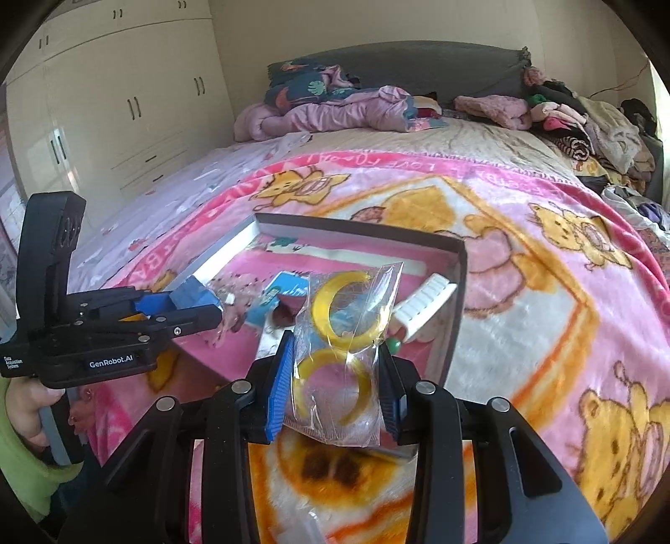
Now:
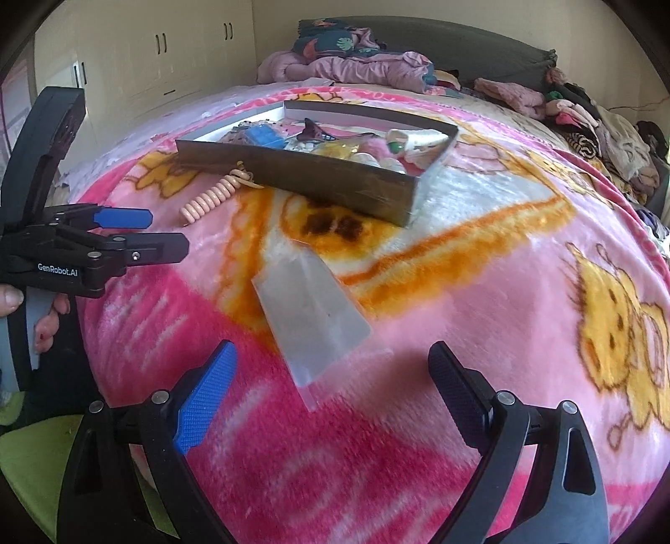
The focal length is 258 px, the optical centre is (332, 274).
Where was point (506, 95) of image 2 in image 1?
[490, 111]
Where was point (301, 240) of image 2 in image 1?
[302, 487]
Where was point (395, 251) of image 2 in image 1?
[393, 498]
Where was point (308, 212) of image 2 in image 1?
[305, 452]
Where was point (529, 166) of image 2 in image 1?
[546, 254]
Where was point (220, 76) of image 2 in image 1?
[200, 134]
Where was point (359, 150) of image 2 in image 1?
hidden
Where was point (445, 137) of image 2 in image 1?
[453, 288]
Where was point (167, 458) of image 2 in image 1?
on the gripper
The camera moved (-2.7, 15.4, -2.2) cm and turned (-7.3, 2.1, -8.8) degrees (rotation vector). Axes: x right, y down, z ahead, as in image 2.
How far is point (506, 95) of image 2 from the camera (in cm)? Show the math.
Same point in image 1: (490, 111)
Lens distortion: too large to triangulate
Depth by eye ≈ 96.8 cm
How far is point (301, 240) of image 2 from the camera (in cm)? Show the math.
Same point in image 1: (302, 487)
Lens distortion: too large to triangulate
Depth by eye ≈ 17.6 cm
